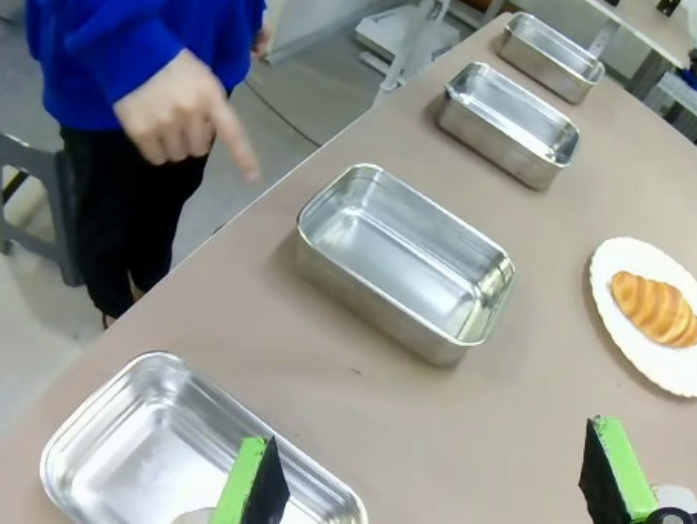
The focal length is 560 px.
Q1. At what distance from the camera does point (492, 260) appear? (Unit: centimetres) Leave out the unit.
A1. 50.7

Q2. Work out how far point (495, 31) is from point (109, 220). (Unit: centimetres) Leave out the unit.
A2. 75.0

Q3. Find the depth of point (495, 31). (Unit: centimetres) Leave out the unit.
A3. 93.0

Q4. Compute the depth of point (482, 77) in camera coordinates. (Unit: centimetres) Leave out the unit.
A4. 72.3

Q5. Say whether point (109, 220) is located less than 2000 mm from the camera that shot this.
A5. yes

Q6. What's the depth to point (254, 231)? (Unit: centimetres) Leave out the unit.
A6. 50.0

